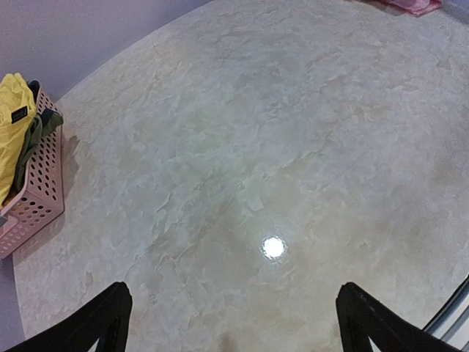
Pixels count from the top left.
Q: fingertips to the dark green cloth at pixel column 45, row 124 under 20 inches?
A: yes
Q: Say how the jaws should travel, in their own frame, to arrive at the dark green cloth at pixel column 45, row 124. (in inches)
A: In the gripper's frame, the offset from the fingertips to the dark green cloth at pixel column 45, row 124 is 11.4 inches to the left, 1.0 inches up and 9.6 inches forward.
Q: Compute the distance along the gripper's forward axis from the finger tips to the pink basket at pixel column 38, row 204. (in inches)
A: It's 6.4 inches.
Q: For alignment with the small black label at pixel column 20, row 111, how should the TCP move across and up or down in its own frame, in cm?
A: It's 27.4 centimetres to the left and 5.9 centimetres up in the gripper's frame.
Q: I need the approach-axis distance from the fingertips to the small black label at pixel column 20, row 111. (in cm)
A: About 18.1 centimetres along the axis.
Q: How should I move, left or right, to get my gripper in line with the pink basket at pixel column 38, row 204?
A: From what I can see, left.
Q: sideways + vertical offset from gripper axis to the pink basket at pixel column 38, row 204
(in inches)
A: In the tool frame, pointing the fingers straight at the pink basket at pixel column 38, row 204 calls for a shift of 10.5 inches to the left and 2.6 inches down.
